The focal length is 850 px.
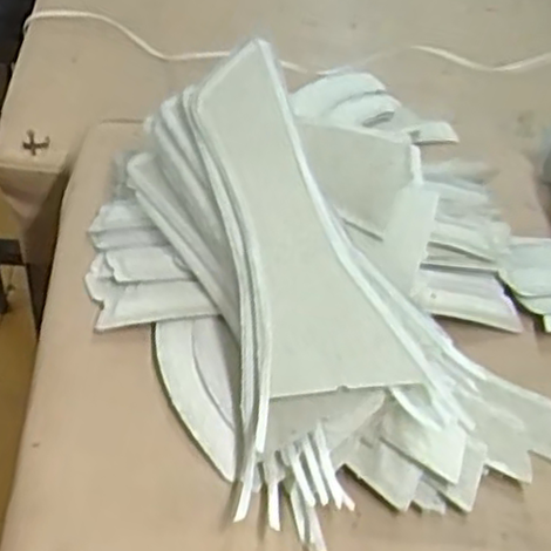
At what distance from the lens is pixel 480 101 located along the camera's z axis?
0.559 m

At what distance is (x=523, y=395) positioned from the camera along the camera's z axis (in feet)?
1.231

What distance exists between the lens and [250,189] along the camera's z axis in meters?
0.355

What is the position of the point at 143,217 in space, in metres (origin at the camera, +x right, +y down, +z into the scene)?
(-0.063, -0.027, 0.399)

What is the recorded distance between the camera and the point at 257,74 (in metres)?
0.358

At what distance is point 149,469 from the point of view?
33.0 cm

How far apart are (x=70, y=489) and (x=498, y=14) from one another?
0.497 m

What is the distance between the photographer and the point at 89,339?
1.210 feet

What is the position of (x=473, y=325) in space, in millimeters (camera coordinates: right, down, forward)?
(90, 23, 391)

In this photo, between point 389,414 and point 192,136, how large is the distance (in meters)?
0.146

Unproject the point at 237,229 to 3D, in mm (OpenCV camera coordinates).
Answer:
(-16, -19, 357)

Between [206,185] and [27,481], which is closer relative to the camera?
[27,481]

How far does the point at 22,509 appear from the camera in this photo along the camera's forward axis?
0.314 metres

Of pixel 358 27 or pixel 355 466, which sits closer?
pixel 355 466

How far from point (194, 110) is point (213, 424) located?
0.135 meters

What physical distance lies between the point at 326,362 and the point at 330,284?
1.27 inches

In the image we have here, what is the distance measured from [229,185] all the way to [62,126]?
192 millimetres

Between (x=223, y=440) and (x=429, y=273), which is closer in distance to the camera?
(x=223, y=440)

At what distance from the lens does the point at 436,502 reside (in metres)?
0.331

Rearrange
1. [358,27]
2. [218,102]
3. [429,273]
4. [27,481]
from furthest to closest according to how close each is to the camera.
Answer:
[358,27]
[429,273]
[218,102]
[27,481]

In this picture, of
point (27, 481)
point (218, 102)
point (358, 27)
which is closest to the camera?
point (27, 481)

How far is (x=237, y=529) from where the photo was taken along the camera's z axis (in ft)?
1.044

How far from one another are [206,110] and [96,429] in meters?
0.142
